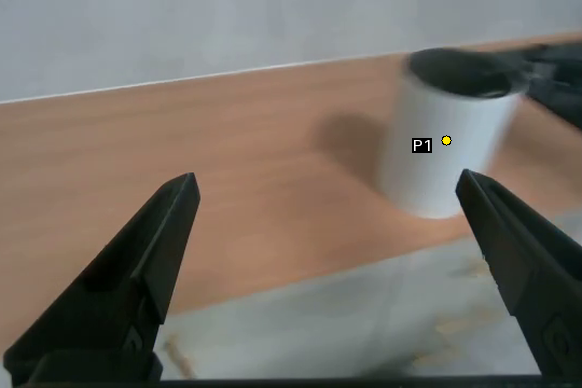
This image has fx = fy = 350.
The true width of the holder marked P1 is 5.2 inches.
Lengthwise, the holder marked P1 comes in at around 9.4 inches.
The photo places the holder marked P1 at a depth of 16.8 inches.
